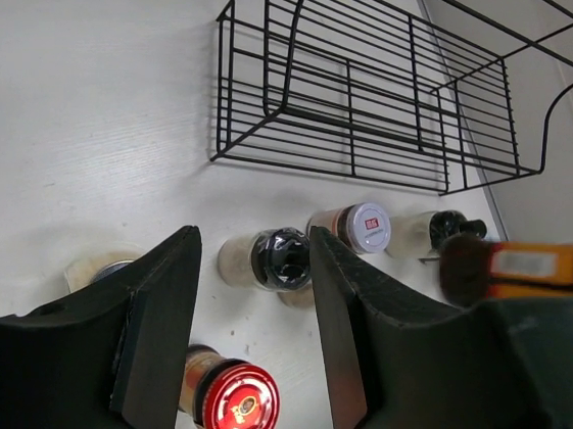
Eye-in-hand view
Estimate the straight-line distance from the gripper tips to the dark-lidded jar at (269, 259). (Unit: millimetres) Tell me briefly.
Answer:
The dark-lidded jar at (269, 259) is 234 mm away.
